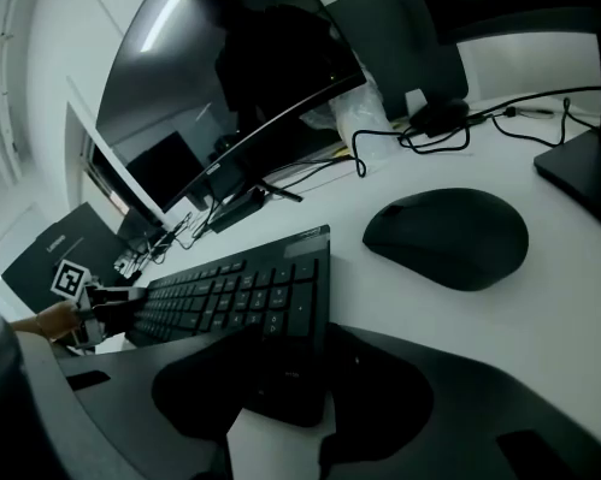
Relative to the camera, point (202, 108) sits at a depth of 9.7 in.
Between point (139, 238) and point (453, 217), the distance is 53.1 in.
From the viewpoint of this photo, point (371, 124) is 8.6 in away.
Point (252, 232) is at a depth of 11.2 in.
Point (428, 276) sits 3.9 in from the camera.
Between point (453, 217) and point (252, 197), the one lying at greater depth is point (252, 197).
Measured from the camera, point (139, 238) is 35.1 in away.
